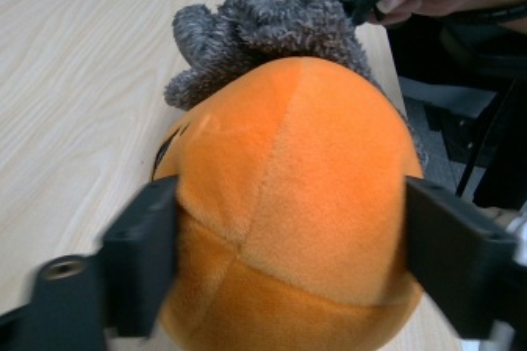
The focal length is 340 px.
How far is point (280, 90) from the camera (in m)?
0.091
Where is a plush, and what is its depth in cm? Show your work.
Pixel: (288, 149)
Edges: (178, 204), (403, 207)
Apparent span = √((403 - 178)² + (207 - 204)²) = 225 px
True span ≈ 6.0 cm
Distance = focal length × true span / apparent span = 340 × 6.0 / 225 = 9.1 cm
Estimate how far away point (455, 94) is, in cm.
139.0
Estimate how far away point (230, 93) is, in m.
0.099
